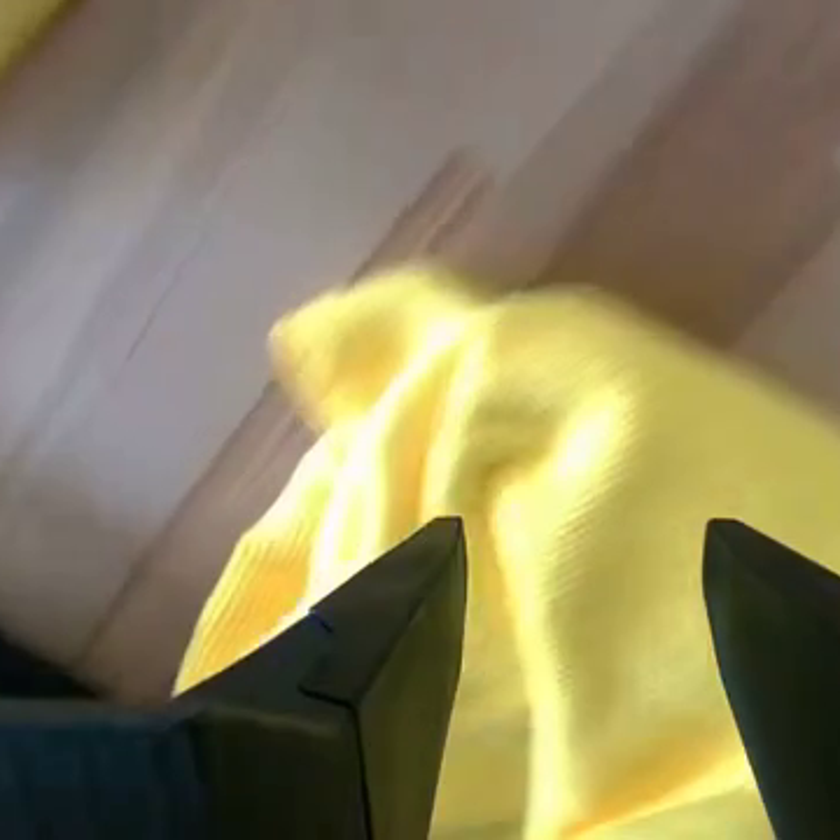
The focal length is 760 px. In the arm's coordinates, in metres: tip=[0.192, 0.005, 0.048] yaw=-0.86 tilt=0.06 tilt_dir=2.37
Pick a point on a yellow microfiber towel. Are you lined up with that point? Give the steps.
Yellow microfiber towel: pixel (523, 411)
Where the gripper would land: (592, 476)
Error right in the image ≈ -0.013 m
Error up in the image ≈ 0.010 m
Image right, in the arm's axes = (cos(yaw), sin(yaw)) = (cos(-0.86), sin(-0.86)) = (0.652, -0.758)
Image up, in the arm's axes = (-sin(yaw), cos(yaw)) = (0.758, 0.652)
Move = error right × image right + error up × image up = -0.013 × (0.652, -0.758) + 0.010 × (0.758, 0.652) = (-0.001, 0.016) m
Target = tip + move = (0.192, 0.005) + (-0.001, 0.016) = (0.191, 0.021) m
Distance to move = √((-0.001)² + 0.016²) = 0.016 m
Lined up (within 0.02 m)? 0.016 < 0.02, so yes
